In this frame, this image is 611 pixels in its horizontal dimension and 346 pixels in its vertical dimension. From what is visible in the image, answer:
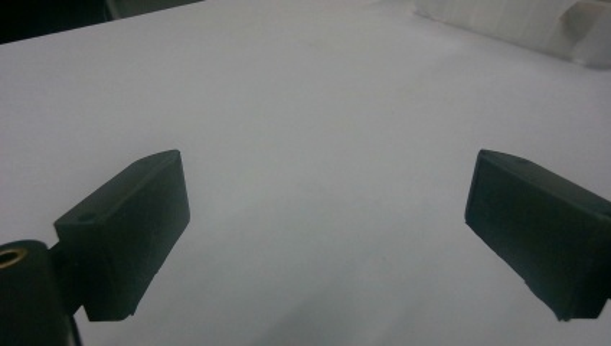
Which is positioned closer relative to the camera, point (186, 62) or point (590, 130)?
point (590, 130)

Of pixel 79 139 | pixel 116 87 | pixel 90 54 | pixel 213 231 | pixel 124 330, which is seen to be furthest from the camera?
pixel 90 54

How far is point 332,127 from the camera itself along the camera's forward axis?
0.739 ft

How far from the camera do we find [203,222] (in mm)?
164

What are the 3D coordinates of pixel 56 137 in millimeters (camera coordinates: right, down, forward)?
(-174, -25, 217)

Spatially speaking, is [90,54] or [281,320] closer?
[281,320]

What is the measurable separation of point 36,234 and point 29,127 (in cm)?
11.3

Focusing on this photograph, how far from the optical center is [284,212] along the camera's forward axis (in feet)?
0.557

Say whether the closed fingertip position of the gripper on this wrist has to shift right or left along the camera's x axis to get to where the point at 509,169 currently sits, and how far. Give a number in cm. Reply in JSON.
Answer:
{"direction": "right", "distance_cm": 4.2}

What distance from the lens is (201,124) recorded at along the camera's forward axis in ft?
0.749

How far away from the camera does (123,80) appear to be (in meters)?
0.277

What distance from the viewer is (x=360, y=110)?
24.1cm

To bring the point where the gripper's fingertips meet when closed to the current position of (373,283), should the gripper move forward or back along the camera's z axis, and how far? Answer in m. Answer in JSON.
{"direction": "forward", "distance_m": 0.029}

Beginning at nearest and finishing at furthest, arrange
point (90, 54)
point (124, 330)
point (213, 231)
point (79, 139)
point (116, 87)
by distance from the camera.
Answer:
point (124, 330) → point (213, 231) → point (79, 139) → point (116, 87) → point (90, 54)

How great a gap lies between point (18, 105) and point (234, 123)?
17.8 cm

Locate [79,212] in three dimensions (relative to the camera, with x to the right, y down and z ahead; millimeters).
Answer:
(-46, 8, 63)

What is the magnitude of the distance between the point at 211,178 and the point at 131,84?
15.0 cm

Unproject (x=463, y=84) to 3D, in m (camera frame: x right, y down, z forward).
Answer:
(0.137, -0.077, 0.270)

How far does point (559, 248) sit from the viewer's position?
0.066 metres

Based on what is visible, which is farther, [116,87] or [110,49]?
[110,49]

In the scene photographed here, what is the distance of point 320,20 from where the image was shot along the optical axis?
380mm

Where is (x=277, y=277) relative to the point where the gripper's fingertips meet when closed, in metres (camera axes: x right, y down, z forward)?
(-0.023, 0.045, 0.031)

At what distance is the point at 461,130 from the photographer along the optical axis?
22.3 cm

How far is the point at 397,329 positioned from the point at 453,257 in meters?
0.047

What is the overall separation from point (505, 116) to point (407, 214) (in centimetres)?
13.5

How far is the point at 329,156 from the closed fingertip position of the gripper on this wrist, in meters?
0.092
